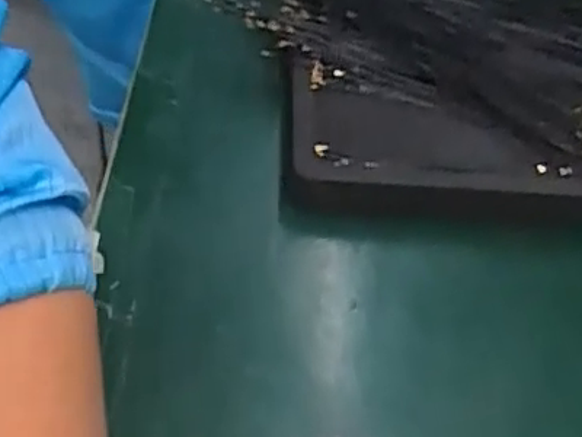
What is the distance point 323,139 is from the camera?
397mm

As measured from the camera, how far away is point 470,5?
445mm

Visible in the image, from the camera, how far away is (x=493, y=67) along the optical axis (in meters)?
0.423

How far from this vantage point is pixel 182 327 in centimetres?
34.2

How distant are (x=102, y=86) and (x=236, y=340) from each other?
70.2cm

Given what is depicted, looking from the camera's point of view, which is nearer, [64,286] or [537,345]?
[64,286]

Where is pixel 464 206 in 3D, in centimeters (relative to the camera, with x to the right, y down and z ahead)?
(7.4, -0.5, 37.3)

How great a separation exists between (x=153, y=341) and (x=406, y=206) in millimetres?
123

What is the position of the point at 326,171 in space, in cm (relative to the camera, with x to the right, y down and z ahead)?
(1.5, -2.0, 37.8)

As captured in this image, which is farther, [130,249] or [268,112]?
[268,112]

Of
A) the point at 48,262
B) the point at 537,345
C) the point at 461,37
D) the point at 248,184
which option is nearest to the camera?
the point at 48,262

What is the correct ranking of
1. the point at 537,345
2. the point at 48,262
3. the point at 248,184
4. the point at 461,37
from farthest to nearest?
the point at 461,37 > the point at 248,184 > the point at 537,345 > the point at 48,262

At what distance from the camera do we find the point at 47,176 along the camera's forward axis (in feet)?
0.835

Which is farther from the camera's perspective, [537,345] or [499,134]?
[499,134]

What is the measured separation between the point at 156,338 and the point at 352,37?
0.181 metres

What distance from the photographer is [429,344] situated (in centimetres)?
34.0

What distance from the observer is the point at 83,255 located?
26.9 centimetres

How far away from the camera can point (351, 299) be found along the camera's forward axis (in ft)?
1.174

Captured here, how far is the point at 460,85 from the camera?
41.6 cm

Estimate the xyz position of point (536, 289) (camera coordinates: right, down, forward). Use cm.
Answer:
(10.0, 2.9, 35.7)

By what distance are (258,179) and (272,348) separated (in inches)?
3.19

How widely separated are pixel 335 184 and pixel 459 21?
123 mm
